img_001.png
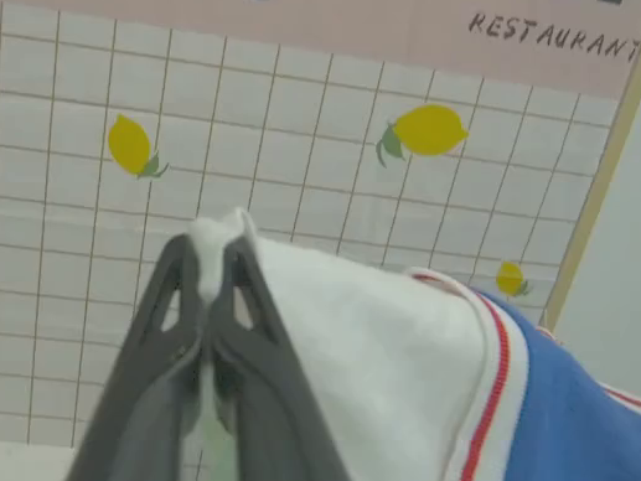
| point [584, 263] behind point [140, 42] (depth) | 39 centimetres |
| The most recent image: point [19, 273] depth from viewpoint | 52 centimetres |
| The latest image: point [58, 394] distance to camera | 57 centimetres |
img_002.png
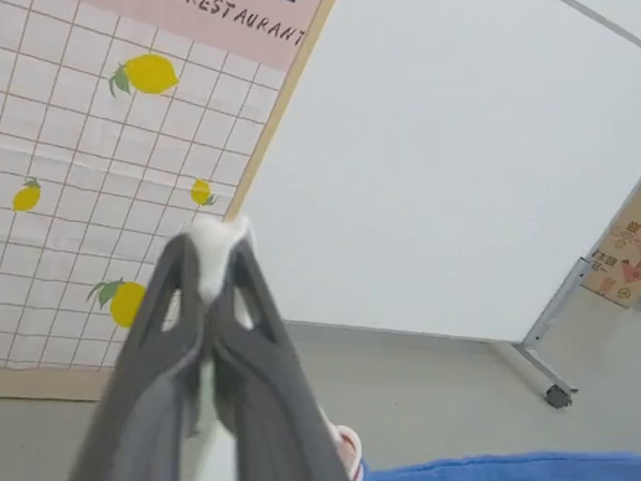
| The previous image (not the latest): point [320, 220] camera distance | 57 centimetres |
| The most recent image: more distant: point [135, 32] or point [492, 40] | Point [492, 40] |
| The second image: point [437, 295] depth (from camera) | 140 centimetres |
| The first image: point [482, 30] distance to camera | 54 centimetres |
